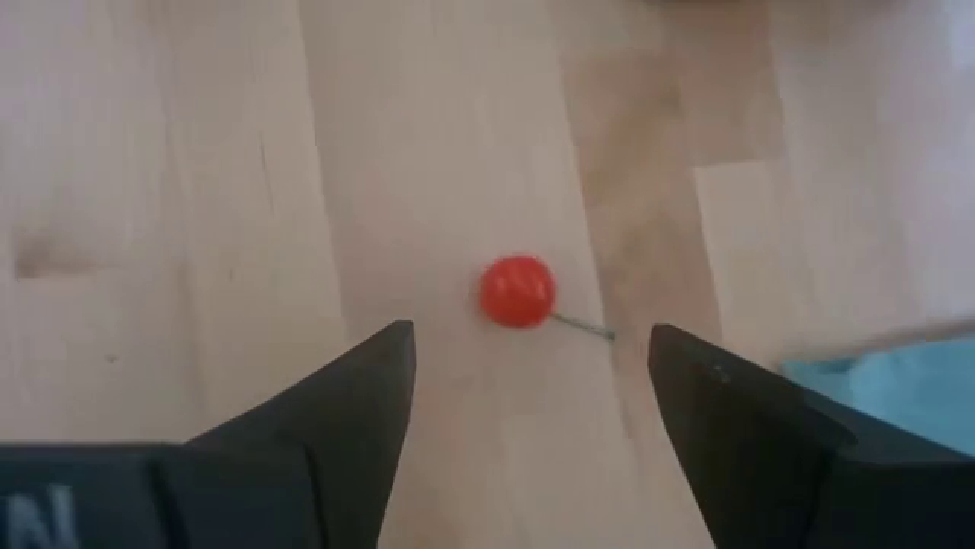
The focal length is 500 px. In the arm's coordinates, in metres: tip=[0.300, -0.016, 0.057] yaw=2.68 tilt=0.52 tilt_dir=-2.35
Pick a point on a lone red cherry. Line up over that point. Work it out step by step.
Lone red cherry: at (518, 293)
Spot straight below the gripper: (482, 349)
Error right in the image ≈ 0.010 m
Error up in the image ≈ 0.020 m
Image right, in the arm's axes = (cos(yaw), sin(yaw)) = (cos(2.68), sin(2.68)) = (-0.895, 0.445)
Image up, in the arm's axes = (-sin(yaw), cos(yaw)) = (-0.445, -0.895)
Move = error right × image right + error up × image up = 0.010 × (-0.895, 0.445) + 0.020 × (-0.445, -0.895) = (-0.018, -0.013) m
Target = tip + move = (0.300, -0.016) + (-0.018, -0.013) = (0.282, -0.029) m
Distance to move = √((-0.018)² + (-0.013)²) = 0.022 m
Lined up already (within 0.02 m)? 0.022 ≥ 0.02, so no
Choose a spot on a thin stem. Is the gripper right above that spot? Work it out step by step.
Thin stem: at (587, 327)
Spot straight below the gripper: (482, 349)
Error right in the image ≈ 0.039 m
Error up in the image ≈ 0.008 m
Image right, in the arm's axes = (cos(yaw), sin(yaw)) = (cos(2.68), sin(2.68)) = (-0.895, 0.445)
Image up, in the arm's axes = (-sin(yaw), cos(yaw)) = (-0.445, -0.895)
Move = error right × image right + error up × image up = 0.039 × (-0.895, 0.445) + 0.008 × (-0.445, -0.895) = (-0.038, 0.010) m
Target = tip + move = (0.300, -0.016) + (-0.038, 0.010) = (0.262, -0.006) m
Distance to move = √((-0.038)² + 0.010²) = 0.039 m
Lined up (within 0.02 m)? 0.039 ≥ 0.02, so no
